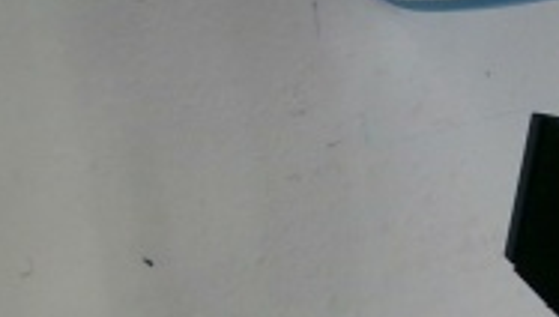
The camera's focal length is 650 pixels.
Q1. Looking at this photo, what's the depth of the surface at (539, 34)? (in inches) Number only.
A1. 12.0

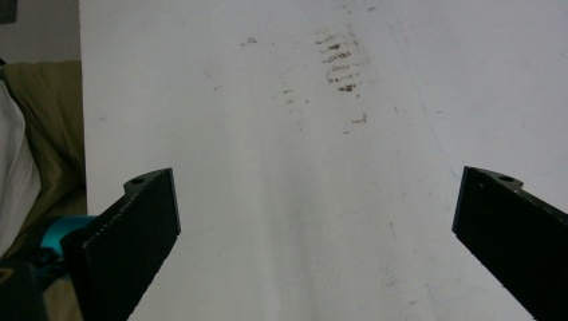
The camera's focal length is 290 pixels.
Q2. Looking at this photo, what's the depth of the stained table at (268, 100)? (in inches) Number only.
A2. 10.3

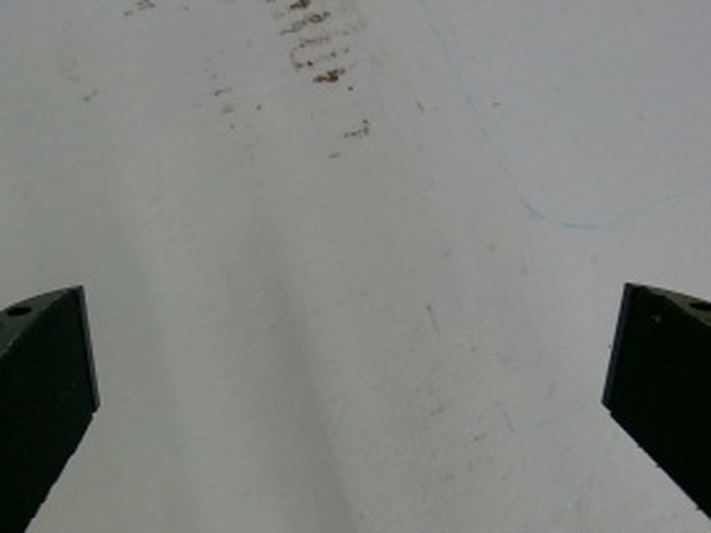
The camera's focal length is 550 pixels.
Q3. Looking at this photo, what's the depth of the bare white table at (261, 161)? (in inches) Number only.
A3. 10.1

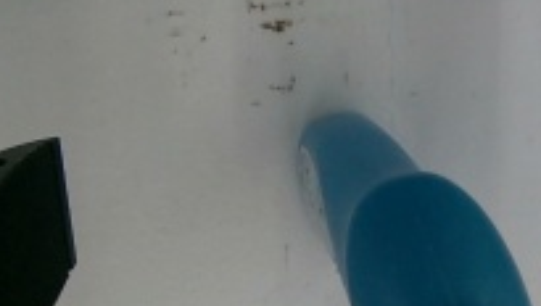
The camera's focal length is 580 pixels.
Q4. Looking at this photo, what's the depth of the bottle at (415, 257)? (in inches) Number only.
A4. 6.5

